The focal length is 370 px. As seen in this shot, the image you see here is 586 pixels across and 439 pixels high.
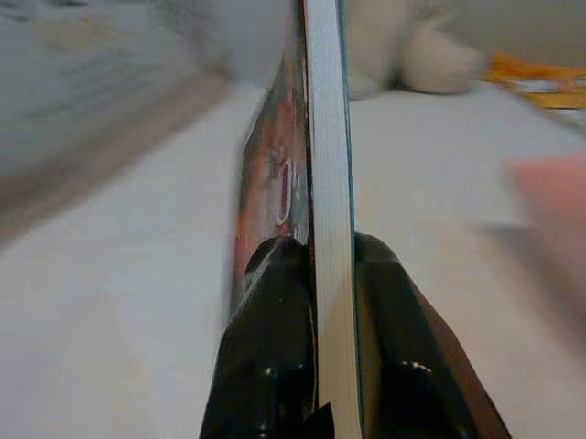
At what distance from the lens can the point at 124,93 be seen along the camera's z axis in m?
0.715

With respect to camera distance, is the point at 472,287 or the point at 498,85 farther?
the point at 498,85

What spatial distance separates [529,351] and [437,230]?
17.3 cm

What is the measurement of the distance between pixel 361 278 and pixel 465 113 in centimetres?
88.6

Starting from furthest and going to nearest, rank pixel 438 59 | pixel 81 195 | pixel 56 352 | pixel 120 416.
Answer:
pixel 438 59, pixel 81 195, pixel 56 352, pixel 120 416

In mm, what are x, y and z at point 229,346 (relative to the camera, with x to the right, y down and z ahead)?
(-11, 22, 65)

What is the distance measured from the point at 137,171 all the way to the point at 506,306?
1.836ft

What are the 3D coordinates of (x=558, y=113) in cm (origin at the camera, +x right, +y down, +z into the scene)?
(57.5, -22.8, 79.9)

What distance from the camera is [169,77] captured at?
882 mm

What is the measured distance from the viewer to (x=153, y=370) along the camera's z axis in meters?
0.281

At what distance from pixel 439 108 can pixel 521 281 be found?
0.621m

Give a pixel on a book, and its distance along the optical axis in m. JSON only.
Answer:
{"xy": [322, 184], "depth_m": 0.086}

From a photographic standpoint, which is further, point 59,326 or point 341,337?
point 59,326

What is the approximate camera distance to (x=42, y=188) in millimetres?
524

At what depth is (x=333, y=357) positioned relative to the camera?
0.075 m

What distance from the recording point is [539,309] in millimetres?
328

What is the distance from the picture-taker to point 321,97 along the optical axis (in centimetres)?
9.2

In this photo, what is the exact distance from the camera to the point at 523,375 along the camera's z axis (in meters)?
0.275
